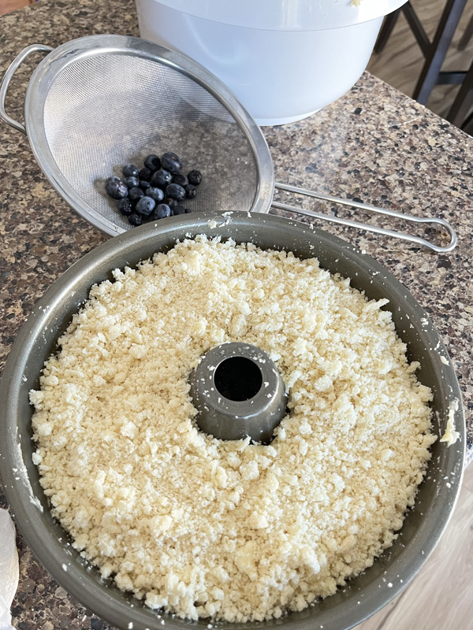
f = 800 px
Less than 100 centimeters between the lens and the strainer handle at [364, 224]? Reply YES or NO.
YES
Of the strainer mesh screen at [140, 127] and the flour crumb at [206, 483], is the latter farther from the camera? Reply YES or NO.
NO
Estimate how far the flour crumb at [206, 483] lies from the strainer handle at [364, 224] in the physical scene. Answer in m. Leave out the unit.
0.247
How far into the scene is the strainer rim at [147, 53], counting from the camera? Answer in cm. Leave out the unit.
61.8
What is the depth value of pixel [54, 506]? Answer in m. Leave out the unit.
0.434
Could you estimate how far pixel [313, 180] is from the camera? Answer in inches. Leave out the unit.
25.2
